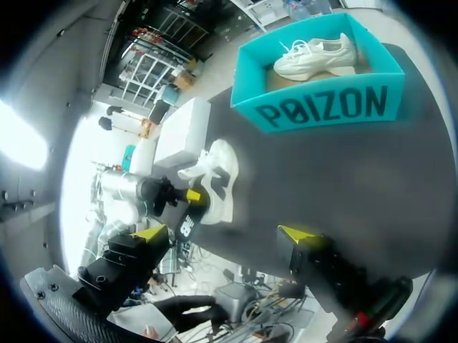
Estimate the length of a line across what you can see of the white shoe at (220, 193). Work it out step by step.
Actual size ≈ 23.6 cm
Endpoints: (201, 152), (232, 218)
Size in the image = sqrt((232 - 201)^2 + (218 - 152)^2) = 73 px
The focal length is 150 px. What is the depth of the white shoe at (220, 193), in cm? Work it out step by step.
Distance from the camera = focal length * actual size / size in the image = 150 * 23.6 / 73 = 48.5 cm
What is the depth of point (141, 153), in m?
1.143
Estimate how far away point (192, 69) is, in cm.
274.2
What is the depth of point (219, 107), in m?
0.651
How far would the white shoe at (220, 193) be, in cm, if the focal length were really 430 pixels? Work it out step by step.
Distance from the camera = focal length * actual size / size in the image = 430 * 23.6 / 73 = 139.0 cm
